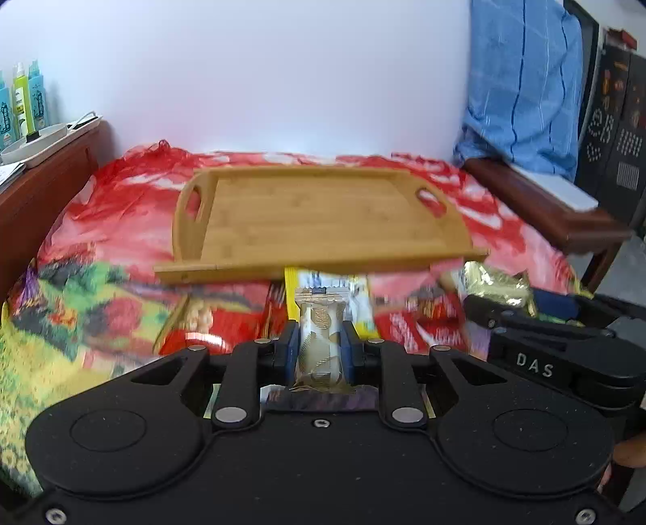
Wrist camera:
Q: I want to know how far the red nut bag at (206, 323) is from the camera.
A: About 213 mm.
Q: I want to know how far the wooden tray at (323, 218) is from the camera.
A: About 390 mm.
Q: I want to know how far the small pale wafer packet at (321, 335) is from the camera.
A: About 141 mm.
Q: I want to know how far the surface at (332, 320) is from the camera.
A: About 150 mm.
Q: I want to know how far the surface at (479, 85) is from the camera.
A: About 610 mm.
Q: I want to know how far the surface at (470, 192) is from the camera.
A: About 596 mm.
